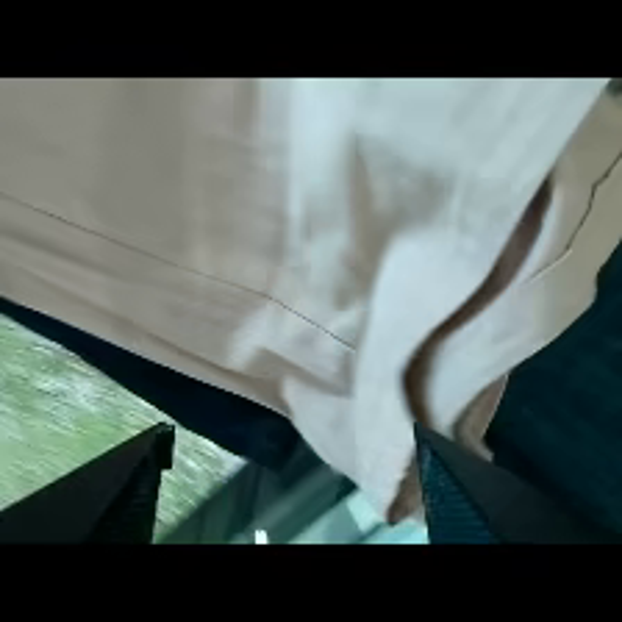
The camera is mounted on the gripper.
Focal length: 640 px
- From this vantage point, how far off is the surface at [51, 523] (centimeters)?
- 12 centimeters
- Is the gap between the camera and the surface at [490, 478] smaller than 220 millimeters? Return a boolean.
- True
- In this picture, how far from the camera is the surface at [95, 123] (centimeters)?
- 34 centimeters
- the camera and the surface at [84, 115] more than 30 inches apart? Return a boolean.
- False
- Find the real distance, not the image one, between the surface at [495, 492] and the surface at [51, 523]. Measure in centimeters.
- 9 centimeters
